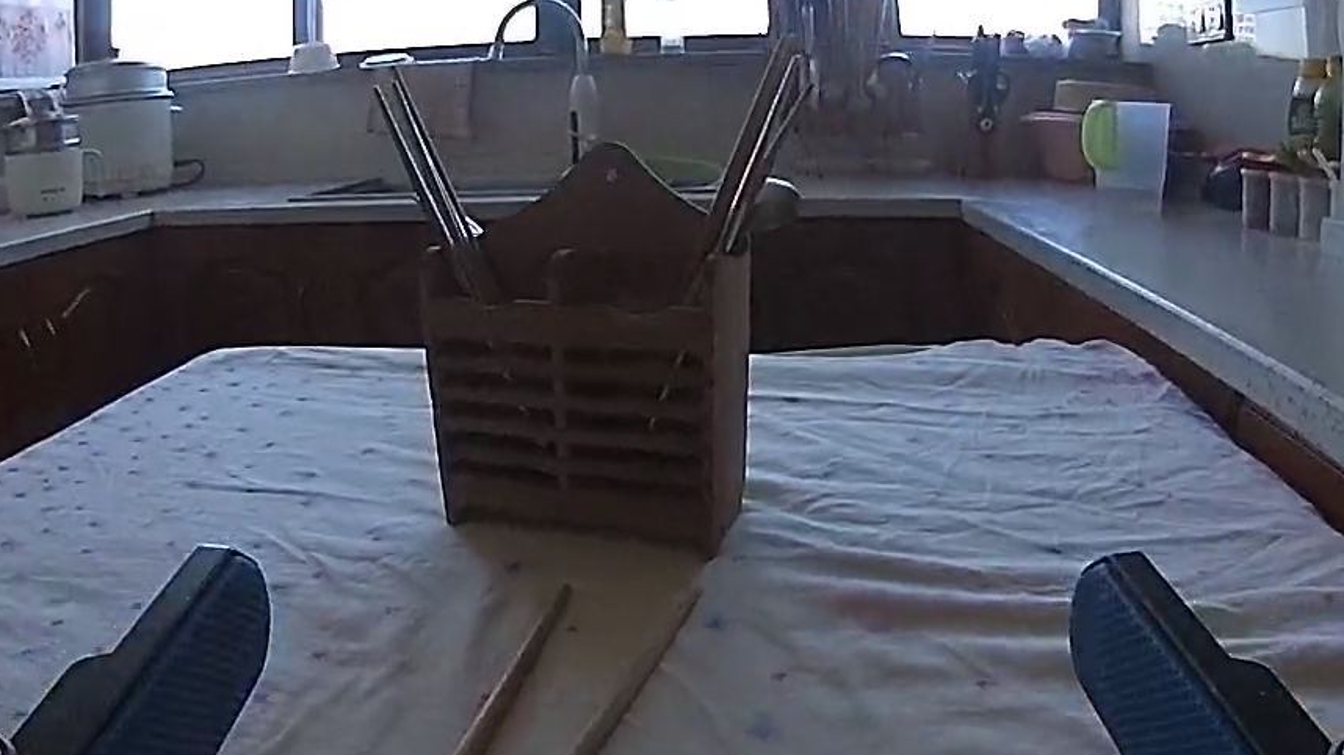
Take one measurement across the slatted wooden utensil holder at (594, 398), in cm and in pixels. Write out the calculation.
Physical size ≈ 18.6 cm
Edges: (579, 526), (589, 154)
Size in pixels = sqrt((589 - 579)^2 + (526 - 154)^2) = 372 px
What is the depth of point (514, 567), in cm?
41.8
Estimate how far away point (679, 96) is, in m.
2.008
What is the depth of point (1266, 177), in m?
1.048
